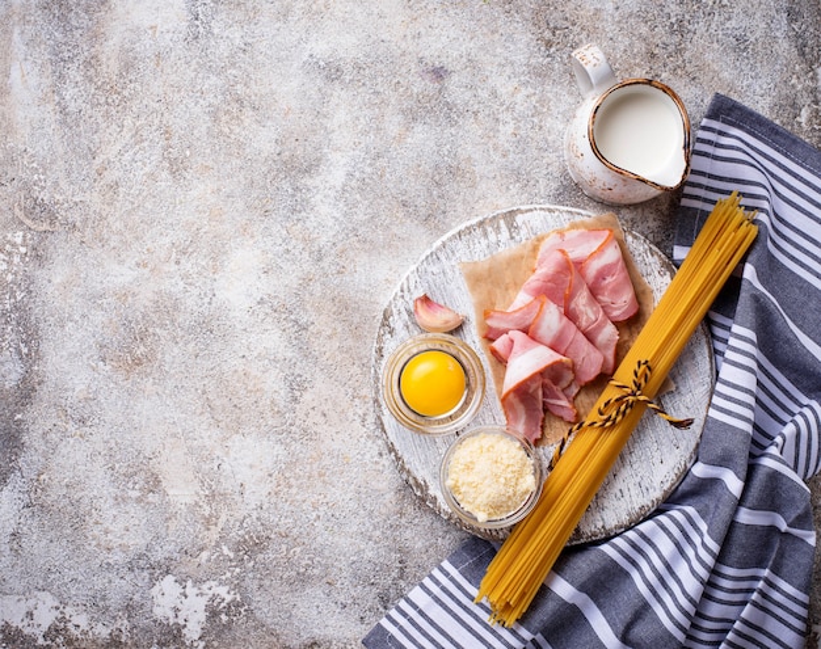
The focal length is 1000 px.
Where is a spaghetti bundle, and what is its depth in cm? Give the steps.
Location: (614, 413)
Edge pixels: (492, 618), (740, 201)
Size in the image = √((740 - 492)² + (618 - 201)²) = 485 px
True size ≈ 25.5 cm
Distance from the camera = focal length · true size / size in the image = 1000 · 25.5 / 485 = 52.6 cm
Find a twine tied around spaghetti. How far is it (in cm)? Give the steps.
Location: (622, 408)
Edge pixels: (554, 451), (647, 396)
Size in the image = √((647 - 554)² + (451 - 396)²) = 108 px
True size ≈ 5.6 cm
Distance from the camera = focal length · true size / size in the image = 1000 · 5.6 / 108 = 51.9 cm
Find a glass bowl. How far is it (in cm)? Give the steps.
Location: (491, 477)
Edge pixels: (449, 449), (534, 505)
Size in the image = √((534 - 449)² + (505 - 449)²) = 102 px
True size ≈ 5.2 cm
Distance from the camera = focal length · true size / size in the image = 1000 · 5.2 / 102 = 51.0 cm
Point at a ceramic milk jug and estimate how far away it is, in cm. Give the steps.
Location: (624, 134)
Edge pixels: (585, 46), (652, 197)
Size in the image = √((652 - 585)² + (197 - 46)²) = 165 px
True size ≈ 8.9 cm
Distance from the camera = focal length · true size / size in the image = 1000 · 8.9 / 165 = 53.9 cm
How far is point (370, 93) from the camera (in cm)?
60.5
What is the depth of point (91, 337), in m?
0.60
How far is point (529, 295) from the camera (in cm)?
52.9
